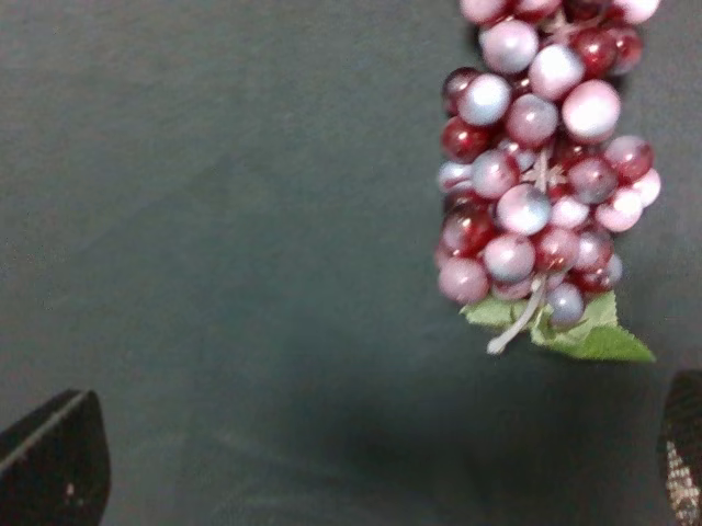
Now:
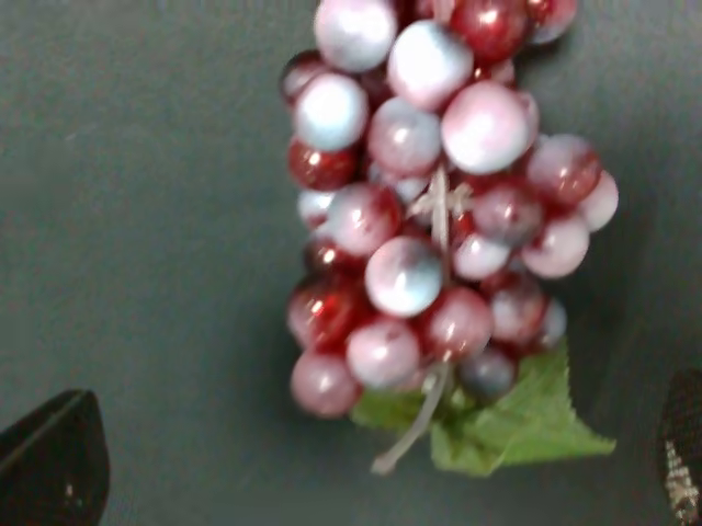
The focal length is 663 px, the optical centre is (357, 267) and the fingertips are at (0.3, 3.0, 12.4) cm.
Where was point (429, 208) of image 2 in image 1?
[533, 178]
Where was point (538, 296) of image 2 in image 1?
[608, 240]
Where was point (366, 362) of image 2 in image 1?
[499, 260]
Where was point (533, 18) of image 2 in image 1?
[617, 54]
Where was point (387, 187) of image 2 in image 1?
[512, 156]
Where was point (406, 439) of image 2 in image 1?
[515, 328]
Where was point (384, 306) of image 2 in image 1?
[512, 225]
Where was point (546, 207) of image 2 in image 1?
[618, 178]
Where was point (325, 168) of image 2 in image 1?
[469, 141]
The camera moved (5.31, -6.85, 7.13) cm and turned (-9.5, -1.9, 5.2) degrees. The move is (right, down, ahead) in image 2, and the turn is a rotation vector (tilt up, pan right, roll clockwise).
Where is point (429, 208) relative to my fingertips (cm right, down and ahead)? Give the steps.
Match in image 1: (533, 178)
Lens distortion: small
With the camera's turn undone = (533, 178) rotated by (9.5, 1.9, -5.2) degrees = (550, 43)
Shift in y = 43 - 208 = -165 px
Pixels from centre = 43 - 267 = -224 px
Depth = (focal length × move down - pixels from centre × move ahead) / shift = (663 × (-6.85) - (-224) × 7.13) / (-165) = (-4541.55 - (-1597.12)) / (-165) = -2944.43 / (-165) = 17.8 cm
Right of the camera = (x - centre x) × depth / focal length = (429 - 357) × 17.8 / 663 = 1.9 cm
Down from the camera = (y - centre y) × depth / focal length = (208 - 267) × 17.8 / 663 = -1.6 cm
From the fingertips = (right, down, depth) - fingertips = (1.9, -1.6, 17.8) - (0.3, 3.0, 12.4) = (1.6, -4.6, 5.4) cm
Between the fingers? no
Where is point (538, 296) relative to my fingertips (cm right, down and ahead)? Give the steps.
Match in image 1: (608, 240)
Lens distortion: small
With the camera's turn undone = (608, 240) rotated by (9.5, 1.9, -5.2) degrees = (631, 102)
Shift in y = 102 - 296 = -194 px
Pixels from centre = 102 - 267 = -165 px
Depth = (focal length × move down - pixels from centre × move ahead) / shift = (663 × (-6.85) - (-165) × 7.13) / (-194) = (-4541.55 - (-1176.45)) / (-194) = -3365.1 / (-194) = 17.3 cm
Right of the camera = (x - centre x) × depth / focal length = (538 - 357) × 17.3 / 663 = 4.7 cm
Down from the camera = (y - centre y) × depth / focal length = (296 - 267) × 17.3 / 663 = 0.8 cm
From the fingertips = (right, down, depth) - fingertips = (4.7, 0.8, 17.3) - (0.3, 3.0, 12.4) = (4.4, -2.2, 4.9) cm
Between the fingers? no
